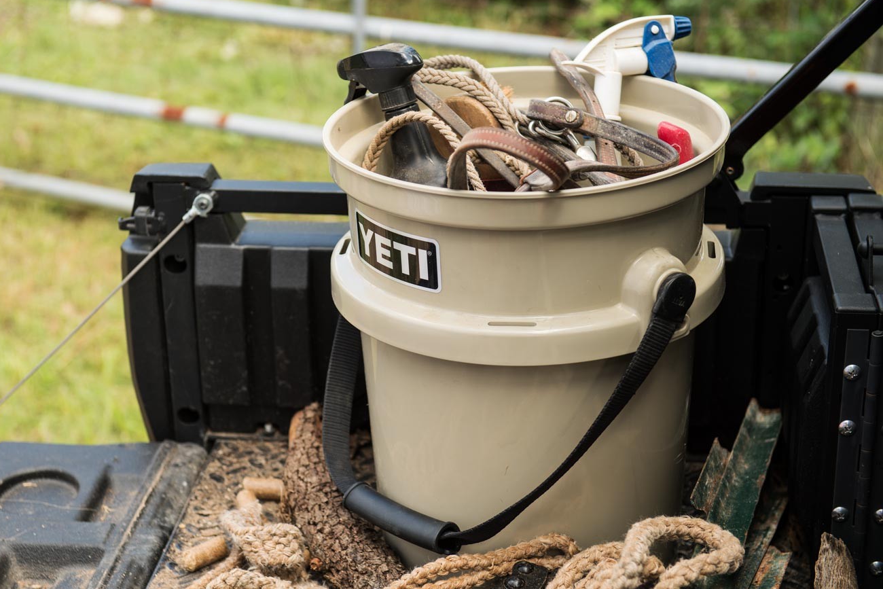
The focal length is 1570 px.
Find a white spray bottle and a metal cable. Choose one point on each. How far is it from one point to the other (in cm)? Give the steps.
White spray bottle: pixel (630, 55), depth ≈ 126.2 cm
Metal cable: pixel (70, 334), depth ≈ 142.4 cm
Gap across the image ≈ 53.5 cm
Depth gap = 142.4 − 126.2 = 16.2 cm
Total distance = √(gap across the image² + depth gap²) = √(53.5² + 16.2²) = 55.9 cm
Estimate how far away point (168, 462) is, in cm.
138.6
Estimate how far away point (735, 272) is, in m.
1.315
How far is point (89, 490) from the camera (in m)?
1.340
